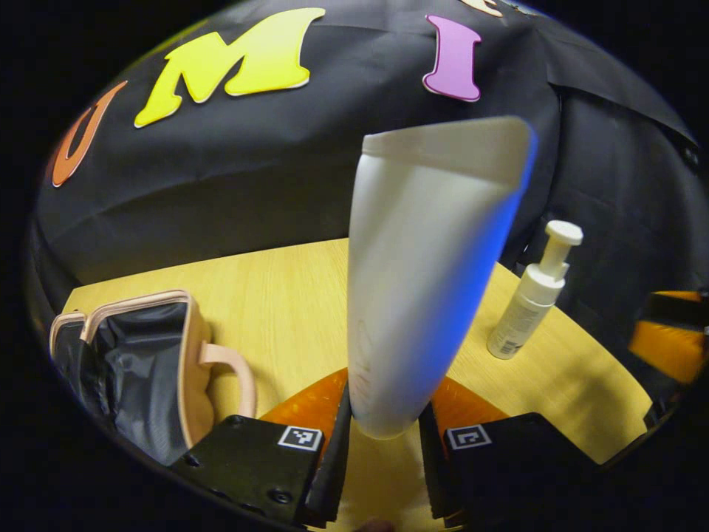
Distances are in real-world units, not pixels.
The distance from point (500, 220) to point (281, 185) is 16.1 inches.
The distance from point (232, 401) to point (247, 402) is 3.2 inches.
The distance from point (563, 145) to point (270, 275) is 34.2 inches.
